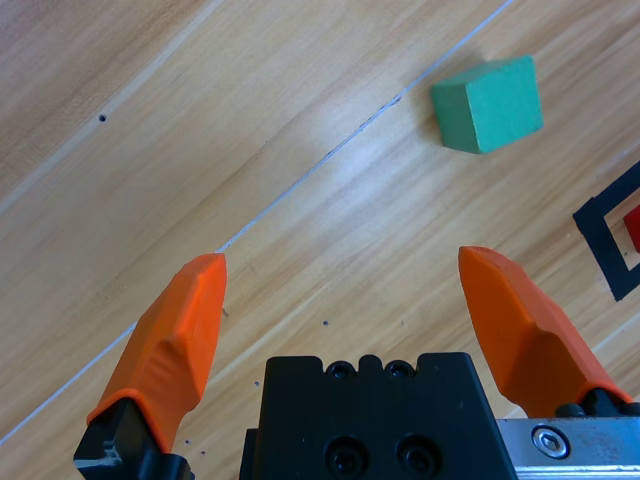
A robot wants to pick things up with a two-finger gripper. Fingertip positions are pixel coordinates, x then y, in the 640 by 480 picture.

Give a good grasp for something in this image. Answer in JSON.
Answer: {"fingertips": [[452, 34], [482, 174]]}

